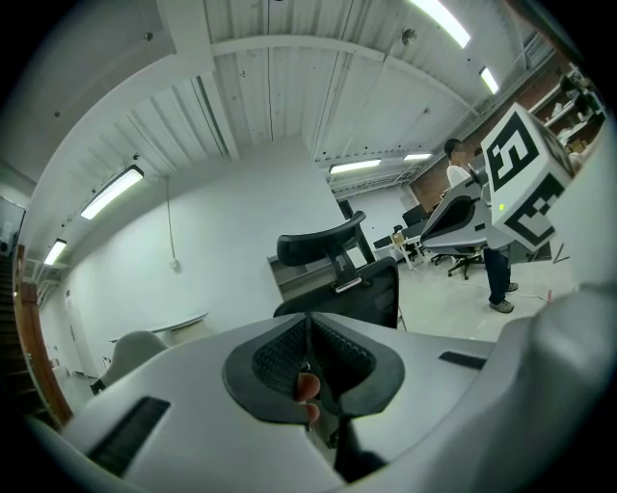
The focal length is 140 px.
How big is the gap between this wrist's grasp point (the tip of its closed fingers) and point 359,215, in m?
0.396

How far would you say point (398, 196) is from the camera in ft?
15.979

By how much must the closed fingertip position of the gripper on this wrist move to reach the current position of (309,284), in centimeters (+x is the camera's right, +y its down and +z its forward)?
(1.4, 32.6, 125.3)

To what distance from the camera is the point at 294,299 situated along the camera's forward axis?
438 millimetres

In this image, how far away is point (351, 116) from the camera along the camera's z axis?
1788 millimetres

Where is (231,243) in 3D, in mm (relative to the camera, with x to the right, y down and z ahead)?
(-758, -19, 1360)

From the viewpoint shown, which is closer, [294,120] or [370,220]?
[294,120]

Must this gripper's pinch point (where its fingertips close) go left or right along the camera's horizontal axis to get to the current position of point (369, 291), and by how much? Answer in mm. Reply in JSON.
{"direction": "right", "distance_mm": 217}

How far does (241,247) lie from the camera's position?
53.65 inches

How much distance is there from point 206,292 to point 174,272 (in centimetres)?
45.5

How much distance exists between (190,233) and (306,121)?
2055mm

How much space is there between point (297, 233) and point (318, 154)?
183.6cm

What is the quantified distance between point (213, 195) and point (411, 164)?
5.253 metres

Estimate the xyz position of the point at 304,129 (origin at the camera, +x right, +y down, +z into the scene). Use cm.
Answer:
(-5.1, -169.0, 179.3)

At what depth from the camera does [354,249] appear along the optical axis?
1293mm

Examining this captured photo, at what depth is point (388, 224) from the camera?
4564 mm

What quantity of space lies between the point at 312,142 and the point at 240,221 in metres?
1.774

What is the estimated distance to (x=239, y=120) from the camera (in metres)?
1.294

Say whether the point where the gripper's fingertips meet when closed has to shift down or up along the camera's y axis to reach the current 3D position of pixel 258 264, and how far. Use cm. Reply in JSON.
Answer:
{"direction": "down", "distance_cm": 13.2}

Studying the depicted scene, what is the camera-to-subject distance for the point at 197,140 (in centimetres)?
124.5

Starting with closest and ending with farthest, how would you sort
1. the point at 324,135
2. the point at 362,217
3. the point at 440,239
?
the point at 440,239, the point at 362,217, the point at 324,135

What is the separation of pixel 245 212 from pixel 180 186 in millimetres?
1015

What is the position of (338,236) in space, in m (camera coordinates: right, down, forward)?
(0.094, -0.026, 0.432)

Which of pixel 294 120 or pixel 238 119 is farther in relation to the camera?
pixel 294 120

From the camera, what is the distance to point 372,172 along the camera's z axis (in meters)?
3.621

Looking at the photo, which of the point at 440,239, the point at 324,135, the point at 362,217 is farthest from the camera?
the point at 324,135

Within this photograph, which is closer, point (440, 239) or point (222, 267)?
point (440, 239)
